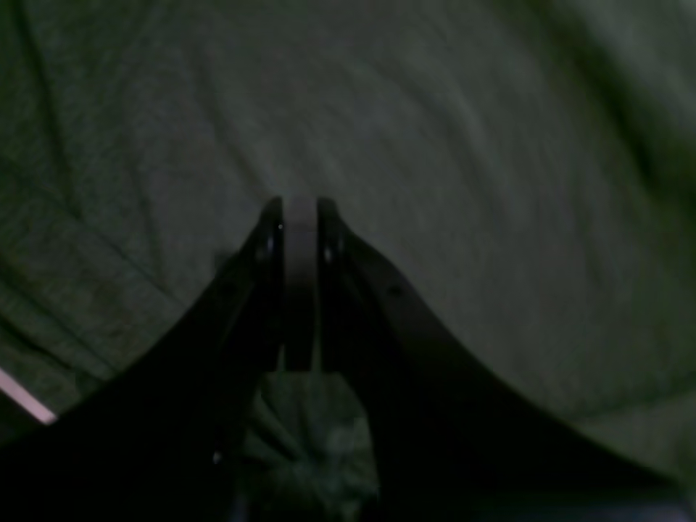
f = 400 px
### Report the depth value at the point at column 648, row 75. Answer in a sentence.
The point at column 648, row 75 sits about 0.169 metres away.

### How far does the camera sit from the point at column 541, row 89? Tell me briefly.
Approximately 0.168 metres.

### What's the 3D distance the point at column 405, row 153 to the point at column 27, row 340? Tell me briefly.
roughly 0.207 metres

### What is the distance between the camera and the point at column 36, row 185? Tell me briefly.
About 0.175 metres.

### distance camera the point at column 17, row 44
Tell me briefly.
Roughly 0.166 metres from the viewpoint.

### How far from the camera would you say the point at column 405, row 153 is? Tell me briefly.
Roughly 0.171 metres from the viewpoint.

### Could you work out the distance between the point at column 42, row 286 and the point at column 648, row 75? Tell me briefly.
Somewhere around 0.284 metres.

